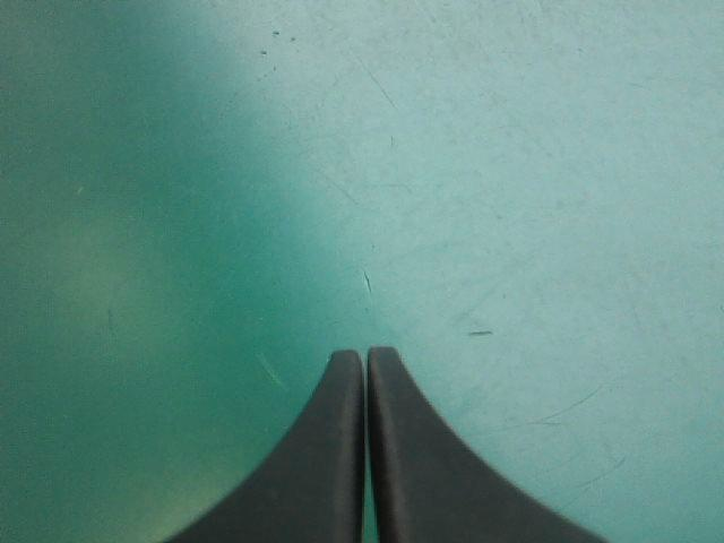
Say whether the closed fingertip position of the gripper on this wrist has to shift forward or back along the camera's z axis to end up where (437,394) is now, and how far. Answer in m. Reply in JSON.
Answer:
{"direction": "forward", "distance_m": 0.101}

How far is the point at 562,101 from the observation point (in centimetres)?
26.2

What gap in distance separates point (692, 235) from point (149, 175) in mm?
247

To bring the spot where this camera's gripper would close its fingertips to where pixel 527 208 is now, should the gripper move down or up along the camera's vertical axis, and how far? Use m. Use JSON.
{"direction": "up", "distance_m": 0.047}

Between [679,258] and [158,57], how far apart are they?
0.903ft

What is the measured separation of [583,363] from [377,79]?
0.539 ft

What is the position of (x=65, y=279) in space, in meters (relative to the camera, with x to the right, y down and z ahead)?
(-0.138, 0.017, 0.266)

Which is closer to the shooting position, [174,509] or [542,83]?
[174,509]

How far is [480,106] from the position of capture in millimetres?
268

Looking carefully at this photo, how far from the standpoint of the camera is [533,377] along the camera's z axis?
0.218 metres

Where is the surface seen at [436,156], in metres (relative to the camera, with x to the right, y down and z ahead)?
(0.037, -0.041, 0.261)

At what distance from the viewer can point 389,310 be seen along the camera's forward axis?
23.6cm

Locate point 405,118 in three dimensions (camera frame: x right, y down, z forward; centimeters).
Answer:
(2.3, -6.1, 27.2)

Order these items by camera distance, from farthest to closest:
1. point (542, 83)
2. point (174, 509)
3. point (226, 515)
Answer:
point (542, 83)
point (174, 509)
point (226, 515)

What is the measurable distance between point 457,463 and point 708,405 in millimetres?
177

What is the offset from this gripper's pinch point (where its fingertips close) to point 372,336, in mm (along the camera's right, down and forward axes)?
(5, 7, 113)

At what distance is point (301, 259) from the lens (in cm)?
25.1

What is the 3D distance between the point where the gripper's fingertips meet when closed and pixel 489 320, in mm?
121

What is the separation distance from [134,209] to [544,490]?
0.715 feet

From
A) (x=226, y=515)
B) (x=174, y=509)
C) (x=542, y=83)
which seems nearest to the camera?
(x=226, y=515)

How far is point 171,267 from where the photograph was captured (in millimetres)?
260

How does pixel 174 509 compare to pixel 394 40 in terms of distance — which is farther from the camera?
pixel 394 40

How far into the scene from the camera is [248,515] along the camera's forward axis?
6.4 cm

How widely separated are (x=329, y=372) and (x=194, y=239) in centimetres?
17.8

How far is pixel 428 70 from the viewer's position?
0.280m

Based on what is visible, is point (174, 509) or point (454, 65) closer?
point (174, 509)

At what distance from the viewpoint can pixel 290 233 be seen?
0.257 meters
